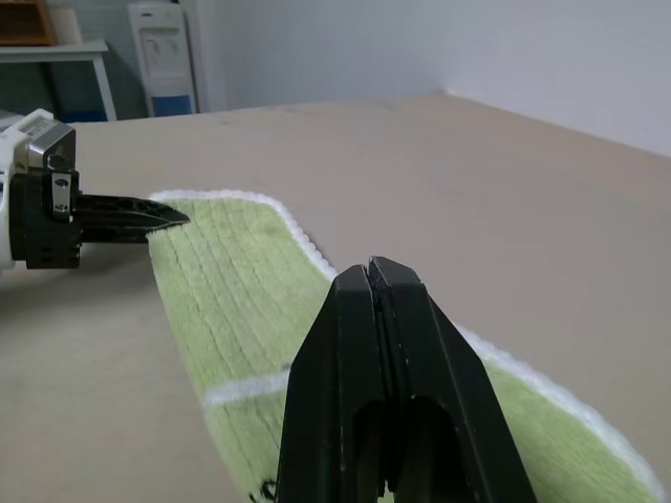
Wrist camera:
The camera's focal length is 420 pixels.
### Which object has the greater depth, pixel (543, 383) or pixel (73, 281)?
pixel (73, 281)

### Which object has the greater depth, pixel (57, 373) or pixel (339, 232)?
pixel (339, 232)

### Which object has the greater depth, pixel (202, 289) or pixel (303, 199)?
pixel (303, 199)

### Give me the range from the camera to pixel (242, 292).
about 0.264 metres

### Give me the direct distance from pixel (543, 383) to pixel (57, 373).
about 0.256 metres

